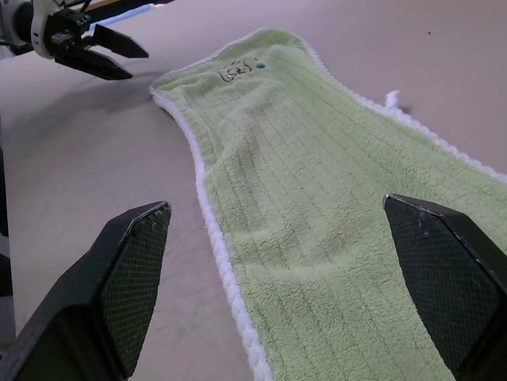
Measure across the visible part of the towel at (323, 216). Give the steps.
True span ~ 17.3 cm
Endpoints: (215, 256), (476, 161)
Span in pixels = sqrt((476 - 215)**2 + (256 - 161)**2) = 278 px
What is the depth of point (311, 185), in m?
0.217
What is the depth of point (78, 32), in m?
0.343
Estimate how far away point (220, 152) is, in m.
0.258
